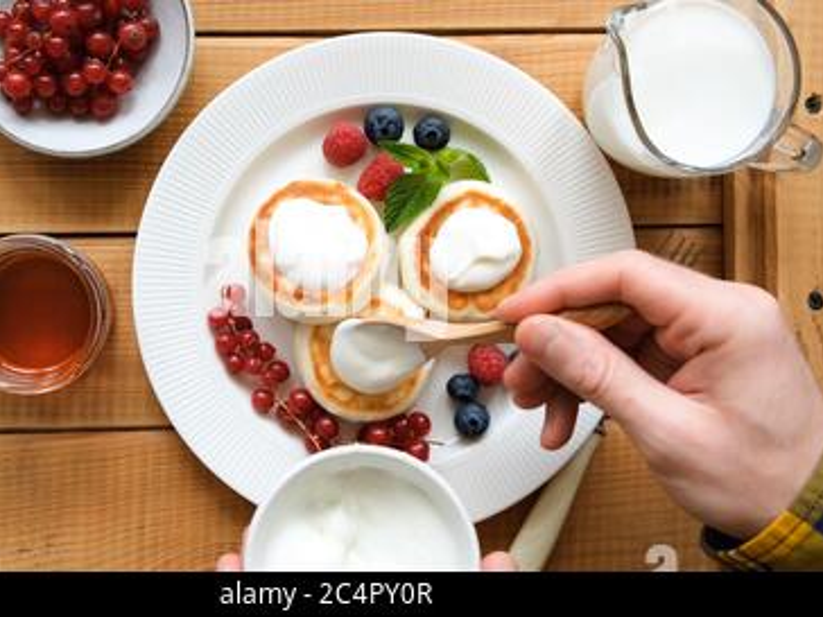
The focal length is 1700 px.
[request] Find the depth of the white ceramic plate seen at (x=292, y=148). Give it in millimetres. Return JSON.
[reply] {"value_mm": 876}
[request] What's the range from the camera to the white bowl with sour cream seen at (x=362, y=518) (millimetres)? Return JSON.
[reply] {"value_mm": 805}
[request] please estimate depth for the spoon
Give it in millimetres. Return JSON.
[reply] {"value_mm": 792}
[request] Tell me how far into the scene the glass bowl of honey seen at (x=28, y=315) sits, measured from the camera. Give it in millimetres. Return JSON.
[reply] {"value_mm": 864}
